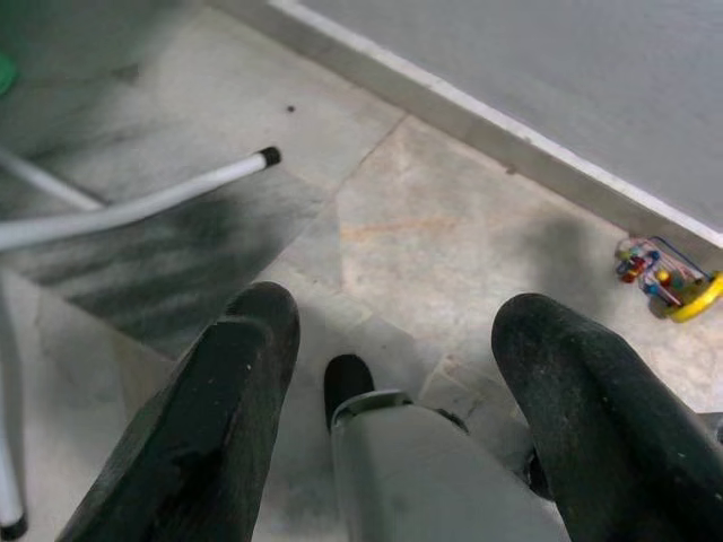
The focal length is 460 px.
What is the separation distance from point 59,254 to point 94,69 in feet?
1.155

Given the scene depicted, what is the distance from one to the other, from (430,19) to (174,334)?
519 mm

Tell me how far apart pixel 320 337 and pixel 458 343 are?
194 millimetres

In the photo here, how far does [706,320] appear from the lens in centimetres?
66.0

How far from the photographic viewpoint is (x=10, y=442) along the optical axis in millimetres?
602

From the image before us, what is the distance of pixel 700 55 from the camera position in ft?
1.262

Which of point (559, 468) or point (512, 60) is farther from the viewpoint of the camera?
point (512, 60)

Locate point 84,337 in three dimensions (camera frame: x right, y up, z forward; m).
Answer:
(-0.391, -0.092, 0.633)

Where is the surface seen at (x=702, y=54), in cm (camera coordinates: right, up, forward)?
(28.1, 18.1, 38.3)

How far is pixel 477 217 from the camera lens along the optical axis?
2.214 ft

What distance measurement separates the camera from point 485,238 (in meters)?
0.671

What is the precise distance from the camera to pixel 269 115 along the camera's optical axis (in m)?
0.690

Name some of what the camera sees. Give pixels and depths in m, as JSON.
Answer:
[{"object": "marble floor", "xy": [452, 216], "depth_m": 0.674}]

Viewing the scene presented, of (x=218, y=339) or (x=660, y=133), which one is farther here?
(x=660, y=133)

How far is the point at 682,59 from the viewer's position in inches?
15.56

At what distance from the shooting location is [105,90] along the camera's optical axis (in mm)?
762

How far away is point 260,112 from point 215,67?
0.112 metres

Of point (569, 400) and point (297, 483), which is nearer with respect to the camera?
point (569, 400)
